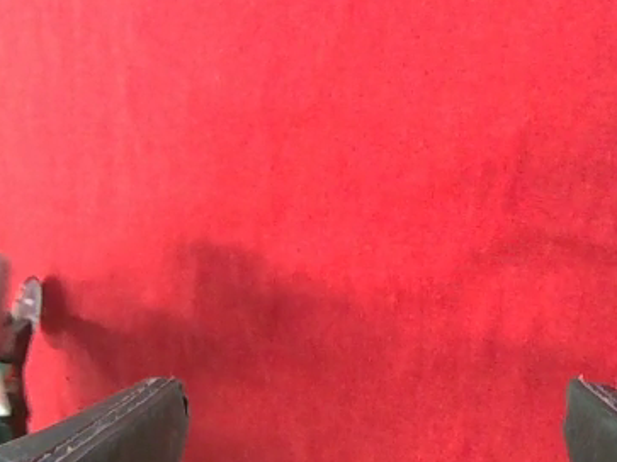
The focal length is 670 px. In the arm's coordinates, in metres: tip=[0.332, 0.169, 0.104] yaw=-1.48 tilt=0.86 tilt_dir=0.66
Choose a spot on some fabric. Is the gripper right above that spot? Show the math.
Fabric: at (366, 153)
Where the gripper would land: (519, 289)
Offset right in the image ~ -0.064 m
Offset up in the image ~ 0.046 m
Image right, in the arm's axes = (cos(yaw), sin(yaw)) = (cos(-1.48), sin(-1.48)) = (0.091, -0.996)
Image up, in the arm's axes = (-sin(yaw), cos(yaw)) = (0.996, 0.091)
Move = offset right * image right + offset up * image up = -0.064 * (0.091, -0.996) + 0.046 * (0.996, 0.091) = (0.040, 0.068) m
New position = tip + move = (0.332, 0.169) + (0.040, 0.068) = (0.372, 0.237) m
Length of the move = sqrt(0.040**2 + 0.068**2) = 0.079 m
Lined up (within 0.02 m)? 0.079 >= 0.02, so no
